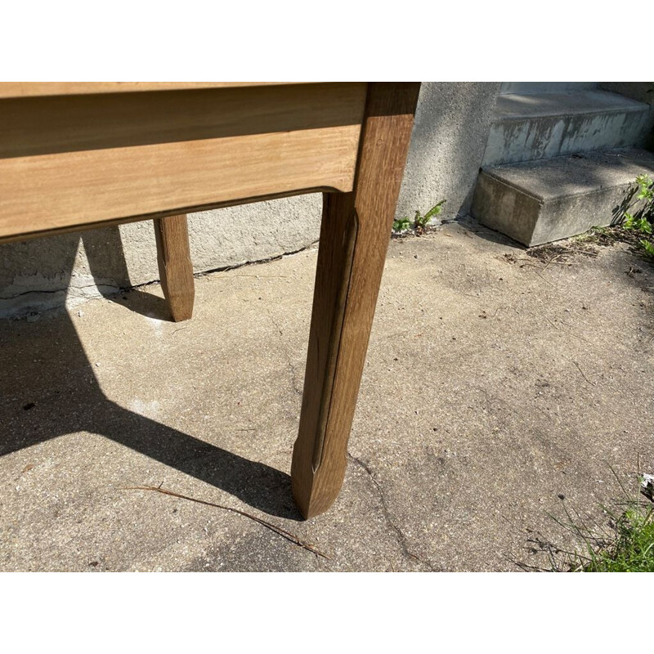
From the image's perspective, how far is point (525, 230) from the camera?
127 inches

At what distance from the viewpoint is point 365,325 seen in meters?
1.29

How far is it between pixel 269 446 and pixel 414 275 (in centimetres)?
137

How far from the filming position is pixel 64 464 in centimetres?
170

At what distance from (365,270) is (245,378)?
1010 millimetres

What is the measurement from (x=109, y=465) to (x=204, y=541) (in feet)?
1.32

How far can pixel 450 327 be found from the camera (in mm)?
2510

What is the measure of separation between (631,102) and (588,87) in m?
0.35

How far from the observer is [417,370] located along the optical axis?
2.21m

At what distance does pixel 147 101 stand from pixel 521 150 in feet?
10.3

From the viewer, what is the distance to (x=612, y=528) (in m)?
1.66

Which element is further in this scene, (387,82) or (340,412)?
(340,412)

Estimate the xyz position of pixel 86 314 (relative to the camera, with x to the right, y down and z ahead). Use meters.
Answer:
(-0.96, -0.05, 2.37)

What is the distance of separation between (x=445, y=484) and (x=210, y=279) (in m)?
1.44

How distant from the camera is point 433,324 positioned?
2512 millimetres

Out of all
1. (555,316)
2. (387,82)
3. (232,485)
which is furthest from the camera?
(555,316)

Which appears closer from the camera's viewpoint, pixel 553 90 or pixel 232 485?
pixel 232 485

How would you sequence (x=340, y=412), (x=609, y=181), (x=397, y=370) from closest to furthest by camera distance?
(x=340, y=412), (x=397, y=370), (x=609, y=181)

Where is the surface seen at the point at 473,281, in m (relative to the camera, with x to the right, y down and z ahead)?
(0.71, -0.22, 2.89)

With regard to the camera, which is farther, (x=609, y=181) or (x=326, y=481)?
(x=609, y=181)

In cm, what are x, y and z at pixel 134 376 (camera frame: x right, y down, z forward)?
(-67, 17, 206)

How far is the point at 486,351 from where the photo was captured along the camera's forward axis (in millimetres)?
2371

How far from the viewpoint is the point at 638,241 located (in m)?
3.42
